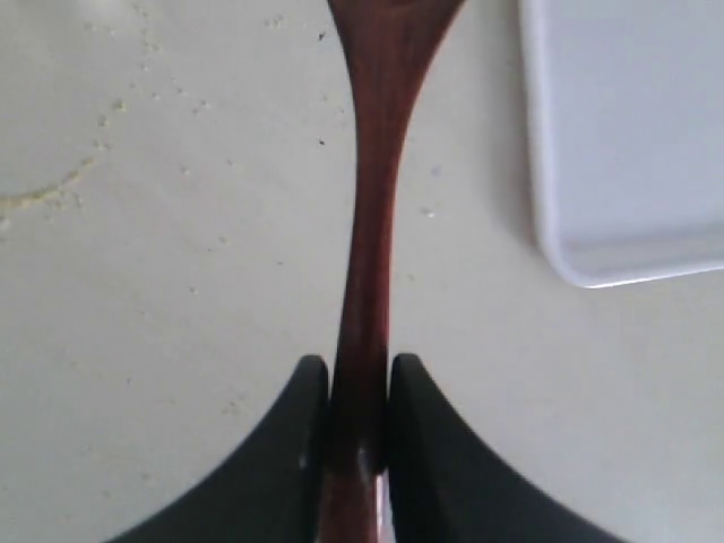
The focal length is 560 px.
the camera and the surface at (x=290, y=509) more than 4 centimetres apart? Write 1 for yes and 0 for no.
1
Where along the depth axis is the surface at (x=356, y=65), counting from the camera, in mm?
roughly 102 millimetres
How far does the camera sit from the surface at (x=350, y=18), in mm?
roughly 102 millimetres
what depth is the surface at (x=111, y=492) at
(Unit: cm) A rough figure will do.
roughly 22 centimetres
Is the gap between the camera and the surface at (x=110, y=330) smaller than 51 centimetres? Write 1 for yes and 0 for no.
1
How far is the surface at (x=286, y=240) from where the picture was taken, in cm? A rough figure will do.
roughly 23 centimetres
